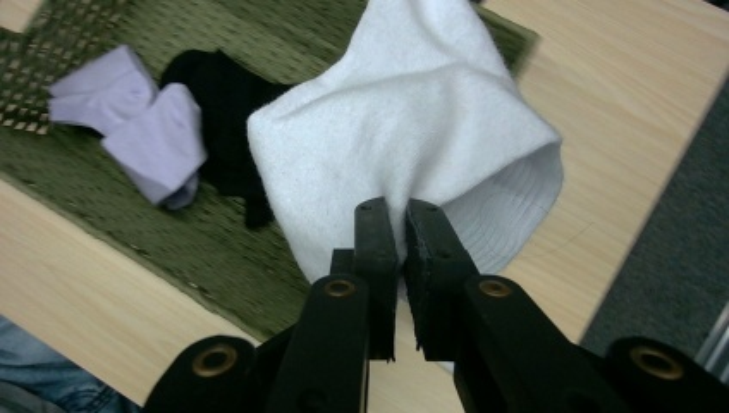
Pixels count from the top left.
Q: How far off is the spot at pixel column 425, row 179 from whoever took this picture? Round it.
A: 13 cm
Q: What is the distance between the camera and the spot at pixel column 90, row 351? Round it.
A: 38 cm
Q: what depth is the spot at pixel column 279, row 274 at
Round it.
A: 36 cm
